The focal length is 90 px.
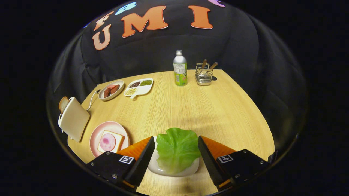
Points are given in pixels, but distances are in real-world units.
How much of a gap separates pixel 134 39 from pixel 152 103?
1.964 ft

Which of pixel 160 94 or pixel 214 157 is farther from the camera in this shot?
pixel 160 94

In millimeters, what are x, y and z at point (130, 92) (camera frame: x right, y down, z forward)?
(-243, -53, 418)

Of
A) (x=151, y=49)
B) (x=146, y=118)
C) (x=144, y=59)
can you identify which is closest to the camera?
(x=146, y=118)

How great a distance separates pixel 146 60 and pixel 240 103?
70.6 centimetres

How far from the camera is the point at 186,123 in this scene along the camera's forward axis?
274 mm

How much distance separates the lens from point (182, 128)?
0.261m

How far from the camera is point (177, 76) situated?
1.322ft

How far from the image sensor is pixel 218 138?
0.219 m

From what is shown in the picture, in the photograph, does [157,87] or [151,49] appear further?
[151,49]

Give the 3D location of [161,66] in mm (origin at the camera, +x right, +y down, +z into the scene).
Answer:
(-125, -319, 647)

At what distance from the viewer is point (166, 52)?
1.817 feet

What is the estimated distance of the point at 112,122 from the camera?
9.88 inches

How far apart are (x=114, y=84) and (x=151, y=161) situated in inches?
23.99

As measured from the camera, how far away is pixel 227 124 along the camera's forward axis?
0.810ft

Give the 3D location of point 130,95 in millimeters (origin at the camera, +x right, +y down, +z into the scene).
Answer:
(-233, -35, 402)

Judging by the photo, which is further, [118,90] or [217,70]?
[217,70]

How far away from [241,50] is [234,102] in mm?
565

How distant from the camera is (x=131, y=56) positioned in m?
0.580

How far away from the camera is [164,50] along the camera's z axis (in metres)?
0.545

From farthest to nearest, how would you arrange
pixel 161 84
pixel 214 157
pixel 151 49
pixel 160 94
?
pixel 151 49 → pixel 161 84 → pixel 160 94 → pixel 214 157

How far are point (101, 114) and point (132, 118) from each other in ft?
0.727

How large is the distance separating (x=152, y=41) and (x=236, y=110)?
2.289 ft
